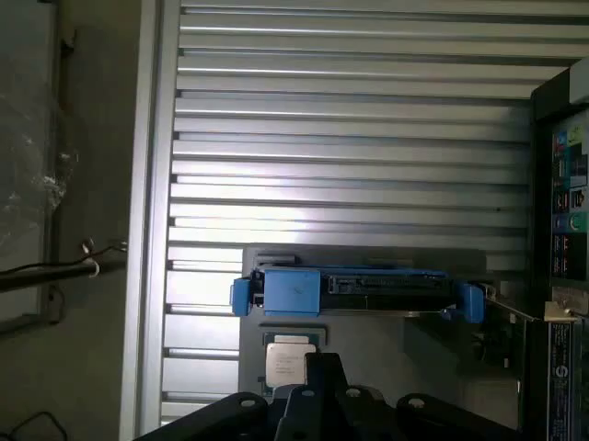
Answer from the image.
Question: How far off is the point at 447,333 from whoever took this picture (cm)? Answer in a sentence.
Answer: From the lens, the point at 447,333 is about 30.9 cm away.

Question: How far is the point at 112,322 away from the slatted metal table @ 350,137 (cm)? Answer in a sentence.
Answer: In the real scene, the point at 112,322 and the slatted metal table @ 350,137 are separated by 111.1 cm, point to point.

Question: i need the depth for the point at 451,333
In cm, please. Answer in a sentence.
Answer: The depth of the point at 451,333 is 30.9 cm.

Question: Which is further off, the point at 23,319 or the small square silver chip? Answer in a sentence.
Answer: Comparing the point at 23,319 with the small square silver chip, the object at greater depth is the point at 23,319.

